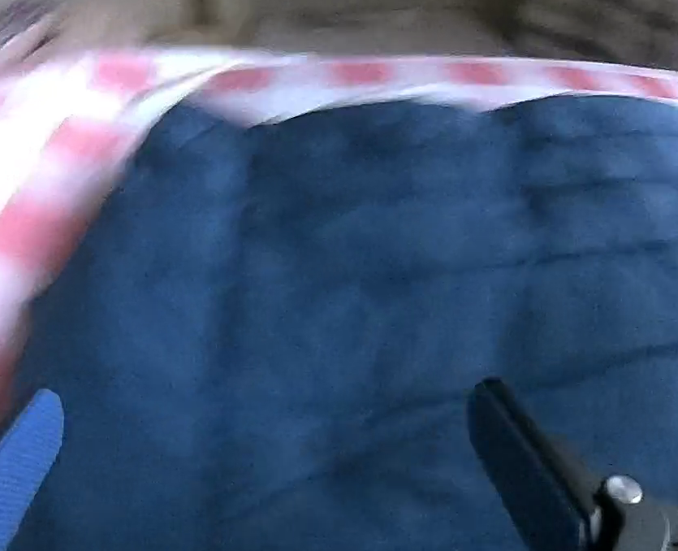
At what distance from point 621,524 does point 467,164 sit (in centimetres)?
20.9

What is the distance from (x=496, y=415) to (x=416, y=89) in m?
0.37

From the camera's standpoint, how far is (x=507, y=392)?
10.5 centimetres

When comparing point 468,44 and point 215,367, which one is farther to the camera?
point 468,44

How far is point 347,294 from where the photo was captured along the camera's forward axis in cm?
18.2

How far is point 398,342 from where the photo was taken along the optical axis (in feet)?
0.54

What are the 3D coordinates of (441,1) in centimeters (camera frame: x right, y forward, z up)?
(26.8, 107.2, 65.3)

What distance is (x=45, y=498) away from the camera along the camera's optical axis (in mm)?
127

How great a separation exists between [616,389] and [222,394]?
0.13m

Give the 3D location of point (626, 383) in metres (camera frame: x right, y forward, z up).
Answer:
(0.099, 0.149, -0.038)

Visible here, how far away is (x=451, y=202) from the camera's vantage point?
0.22 m

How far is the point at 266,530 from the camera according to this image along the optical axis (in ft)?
0.41

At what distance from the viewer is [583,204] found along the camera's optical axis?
0.22 meters

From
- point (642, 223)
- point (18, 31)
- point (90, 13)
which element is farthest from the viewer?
point (90, 13)

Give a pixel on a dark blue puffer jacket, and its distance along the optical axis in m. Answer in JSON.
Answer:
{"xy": [430, 281], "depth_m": 0.183}

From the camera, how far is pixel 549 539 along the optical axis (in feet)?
0.25

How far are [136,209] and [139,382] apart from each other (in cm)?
9.1

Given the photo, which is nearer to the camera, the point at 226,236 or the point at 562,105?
the point at 226,236
